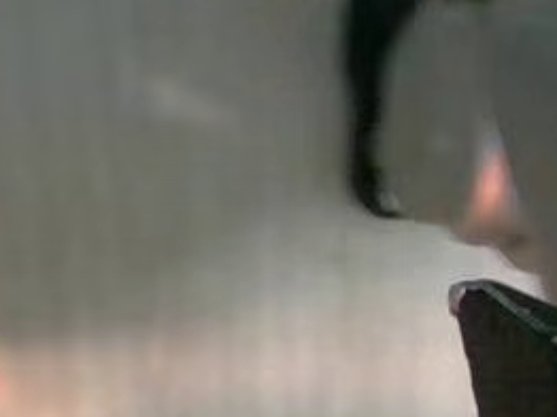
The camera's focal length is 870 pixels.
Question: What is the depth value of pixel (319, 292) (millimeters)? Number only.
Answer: 661

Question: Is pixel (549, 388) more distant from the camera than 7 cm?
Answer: Yes.

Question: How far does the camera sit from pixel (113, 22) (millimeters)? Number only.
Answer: 593

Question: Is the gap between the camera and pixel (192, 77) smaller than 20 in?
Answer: No.

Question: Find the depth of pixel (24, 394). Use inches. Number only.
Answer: 27.3

